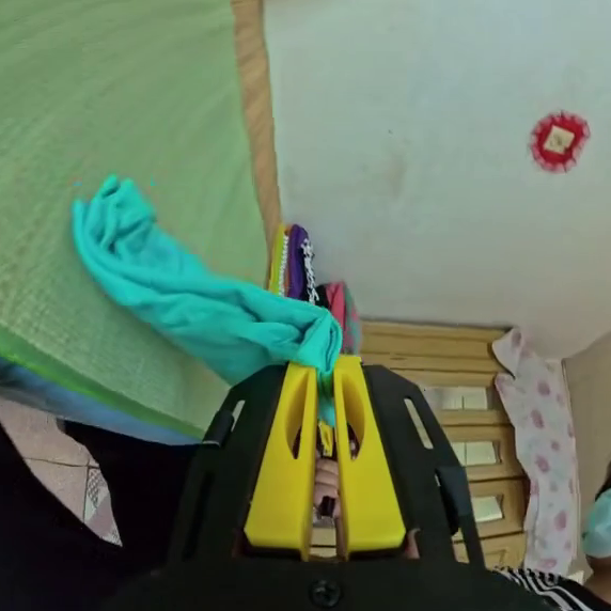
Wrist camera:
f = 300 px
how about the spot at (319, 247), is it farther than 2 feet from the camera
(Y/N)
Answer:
Y.
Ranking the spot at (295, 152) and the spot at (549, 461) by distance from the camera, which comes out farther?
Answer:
The spot at (549, 461).
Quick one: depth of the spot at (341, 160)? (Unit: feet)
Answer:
~3.9 feet.
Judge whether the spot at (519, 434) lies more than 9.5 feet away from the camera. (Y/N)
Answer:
N.
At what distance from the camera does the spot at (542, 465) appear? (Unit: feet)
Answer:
~5.2 feet.
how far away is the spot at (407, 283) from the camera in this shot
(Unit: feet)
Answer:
~6.2 feet.
